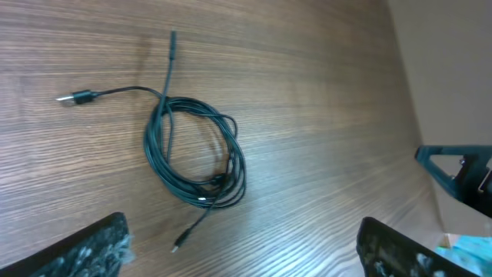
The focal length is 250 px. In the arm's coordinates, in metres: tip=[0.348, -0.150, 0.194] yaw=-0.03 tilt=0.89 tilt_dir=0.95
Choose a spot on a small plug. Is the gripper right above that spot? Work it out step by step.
Small plug: at (82, 96)
Spot straight below the gripper: (131, 209)
Gap right in the picture ≈ -0.060 m
Gap up in the picture ≈ 0.106 m
Picture right, in the arm's axes = (cos(yaw), sin(yaw)) = (cos(-0.03), sin(-0.03)) = (1.000, -0.030)
Picture up, in the arm's axes = (-sin(yaw), cos(yaw)) = (0.030, 1.000)
Move = gap right × picture right + gap up × picture up = -0.060 × (1.000, -0.030) + 0.106 × (0.030, 1.000) = (-0.057, 0.108) m
Goal = tip + move = (0.348, -0.150) + (-0.057, 0.108) = (0.291, -0.042) m
Length of the move = √((-0.057)² + 0.108²) = 0.122 m
Lined up (within 0.02 m)? 0.122 ≥ 0.02, so no
